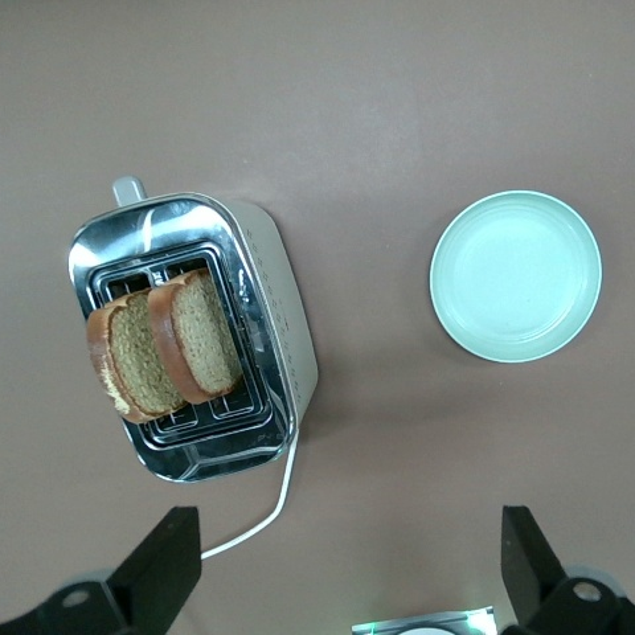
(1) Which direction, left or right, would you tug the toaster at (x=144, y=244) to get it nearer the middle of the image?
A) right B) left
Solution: A
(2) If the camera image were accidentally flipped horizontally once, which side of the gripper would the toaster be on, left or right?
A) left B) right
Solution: B
